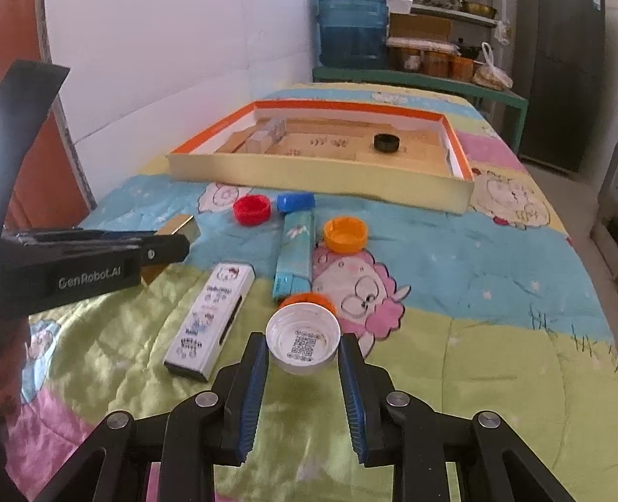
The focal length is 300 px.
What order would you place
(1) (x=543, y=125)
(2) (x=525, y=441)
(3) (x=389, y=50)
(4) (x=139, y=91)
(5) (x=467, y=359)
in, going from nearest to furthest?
(2) (x=525, y=441), (5) (x=467, y=359), (4) (x=139, y=91), (3) (x=389, y=50), (1) (x=543, y=125)

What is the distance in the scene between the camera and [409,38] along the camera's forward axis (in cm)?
89.6

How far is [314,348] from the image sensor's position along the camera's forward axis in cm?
11.7

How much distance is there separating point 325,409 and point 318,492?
4.0cm

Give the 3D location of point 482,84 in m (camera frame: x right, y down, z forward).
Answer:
(0.636, -0.617, 0.851)

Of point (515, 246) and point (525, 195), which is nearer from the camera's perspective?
point (515, 246)

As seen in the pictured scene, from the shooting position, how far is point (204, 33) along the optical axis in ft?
1.319

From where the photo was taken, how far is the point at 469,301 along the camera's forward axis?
16.9 cm

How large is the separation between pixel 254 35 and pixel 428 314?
2.237 ft

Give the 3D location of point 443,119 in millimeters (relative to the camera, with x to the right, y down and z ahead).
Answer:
(193, -191, 377)

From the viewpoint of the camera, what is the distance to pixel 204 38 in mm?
408

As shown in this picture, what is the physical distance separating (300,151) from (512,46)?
2174mm

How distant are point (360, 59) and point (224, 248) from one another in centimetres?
102.8

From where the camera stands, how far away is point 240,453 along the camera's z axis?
0.191 feet

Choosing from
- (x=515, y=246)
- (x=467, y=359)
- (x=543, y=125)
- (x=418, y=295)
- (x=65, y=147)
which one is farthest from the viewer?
(x=543, y=125)

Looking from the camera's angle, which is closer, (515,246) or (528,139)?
(515,246)

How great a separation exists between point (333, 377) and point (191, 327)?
8.0 centimetres

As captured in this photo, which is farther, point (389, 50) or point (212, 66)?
point (389, 50)

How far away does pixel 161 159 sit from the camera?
0.363m

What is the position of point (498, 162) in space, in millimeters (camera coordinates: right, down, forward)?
(252, -121, 334)

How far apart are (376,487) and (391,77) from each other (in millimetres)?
1123

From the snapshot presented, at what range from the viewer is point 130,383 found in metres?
0.133

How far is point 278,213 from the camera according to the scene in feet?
0.803
